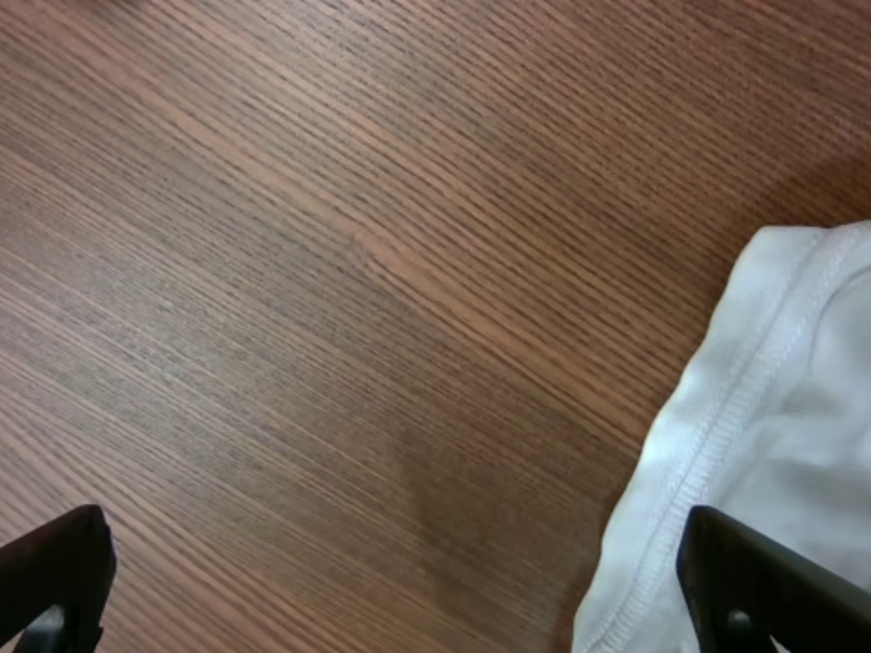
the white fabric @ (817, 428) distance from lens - 16.0cm
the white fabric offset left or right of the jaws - right: 11.5cm
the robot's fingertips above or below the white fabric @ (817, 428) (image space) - below
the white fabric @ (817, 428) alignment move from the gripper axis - right: 11.5cm, down: 2.3cm
